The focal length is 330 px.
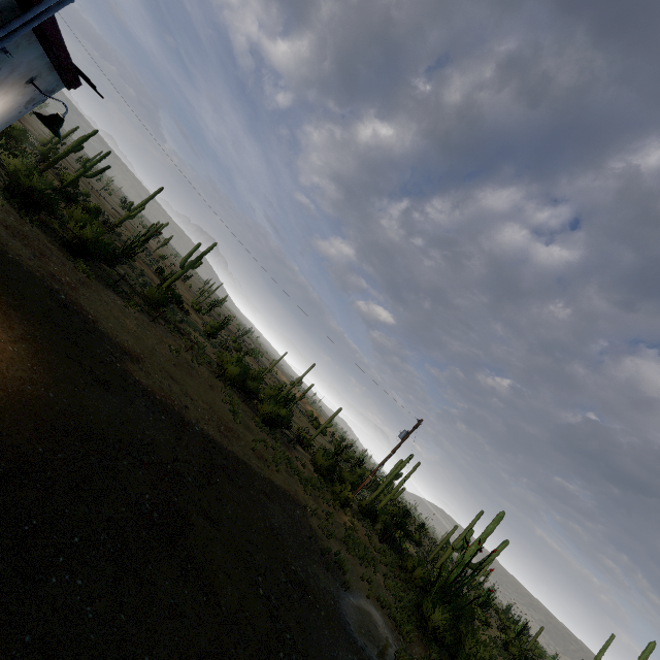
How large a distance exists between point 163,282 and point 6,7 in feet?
122

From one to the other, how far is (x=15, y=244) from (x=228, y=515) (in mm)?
10652

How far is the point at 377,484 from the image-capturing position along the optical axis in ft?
178

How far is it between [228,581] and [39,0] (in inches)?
355

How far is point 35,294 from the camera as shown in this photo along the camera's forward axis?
8633 millimetres

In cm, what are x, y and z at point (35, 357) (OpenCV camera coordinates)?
(-602, 56, 675)

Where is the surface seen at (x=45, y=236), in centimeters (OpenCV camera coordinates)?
(-1295, -426, 1505)

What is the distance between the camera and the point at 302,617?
26.2 ft

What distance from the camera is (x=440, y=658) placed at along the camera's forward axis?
1469cm

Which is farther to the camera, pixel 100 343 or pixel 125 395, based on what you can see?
pixel 100 343

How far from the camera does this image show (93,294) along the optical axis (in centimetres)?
1360

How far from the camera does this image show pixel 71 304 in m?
10.3

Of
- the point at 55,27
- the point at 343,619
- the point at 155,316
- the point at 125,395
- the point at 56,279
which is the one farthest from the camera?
the point at 155,316

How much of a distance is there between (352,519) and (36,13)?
81.1 feet

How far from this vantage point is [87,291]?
13148 millimetres

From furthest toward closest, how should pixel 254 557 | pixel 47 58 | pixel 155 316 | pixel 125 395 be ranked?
1. pixel 155 316
2. pixel 125 395
3. pixel 254 557
4. pixel 47 58

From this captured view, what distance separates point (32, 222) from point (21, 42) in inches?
557

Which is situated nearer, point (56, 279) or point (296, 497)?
point (56, 279)

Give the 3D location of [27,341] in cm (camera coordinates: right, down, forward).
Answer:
(-635, 25, 692)

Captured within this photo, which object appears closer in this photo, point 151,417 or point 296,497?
point 151,417

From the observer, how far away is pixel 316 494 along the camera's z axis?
763 inches

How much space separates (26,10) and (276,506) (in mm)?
13412

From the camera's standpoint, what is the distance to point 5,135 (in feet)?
104
